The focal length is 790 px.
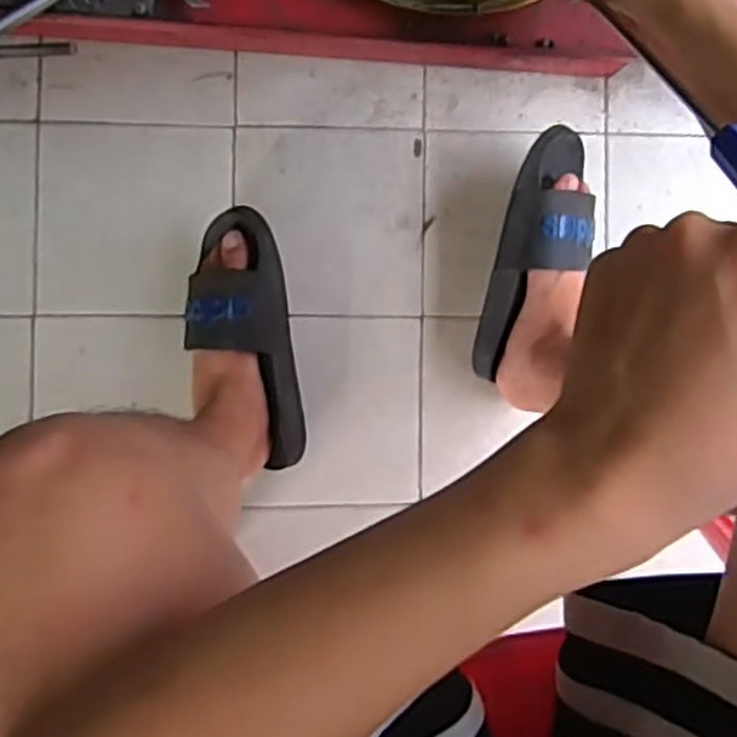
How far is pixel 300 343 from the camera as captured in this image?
84.3cm

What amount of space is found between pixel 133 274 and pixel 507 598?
0.680 metres

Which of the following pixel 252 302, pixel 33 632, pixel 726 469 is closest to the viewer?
pixel 726 469

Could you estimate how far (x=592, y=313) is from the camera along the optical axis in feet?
0.887

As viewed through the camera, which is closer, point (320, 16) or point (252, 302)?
point (320, 16)

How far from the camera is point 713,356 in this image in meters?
0.232

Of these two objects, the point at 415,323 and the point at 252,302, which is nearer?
the point at 252,302

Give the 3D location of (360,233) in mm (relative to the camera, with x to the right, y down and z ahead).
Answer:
(-7, -146, 835)

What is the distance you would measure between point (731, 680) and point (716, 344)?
0.752 feet

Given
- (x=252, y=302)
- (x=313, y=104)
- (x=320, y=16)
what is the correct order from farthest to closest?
(x=313, y=104), (x=252, y=302), (x=320, y=16)

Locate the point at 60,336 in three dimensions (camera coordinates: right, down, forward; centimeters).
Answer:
(-31.7, -3.8, 85.0)

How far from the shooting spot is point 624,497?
9.50 inches

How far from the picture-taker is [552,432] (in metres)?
0.261

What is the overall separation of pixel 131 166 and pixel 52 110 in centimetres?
10.0

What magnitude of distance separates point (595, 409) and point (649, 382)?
0.020 m

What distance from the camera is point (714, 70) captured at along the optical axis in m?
0.336

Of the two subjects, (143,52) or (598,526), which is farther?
(143,52)

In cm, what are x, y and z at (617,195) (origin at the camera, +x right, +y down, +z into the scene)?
(27.0, -18.7, 82.2)

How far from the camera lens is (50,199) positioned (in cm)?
83.0

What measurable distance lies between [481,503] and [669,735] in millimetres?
243

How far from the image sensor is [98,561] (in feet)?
1.029

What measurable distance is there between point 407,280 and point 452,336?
7.6 centimetres

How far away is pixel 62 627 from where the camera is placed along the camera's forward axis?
308 mm
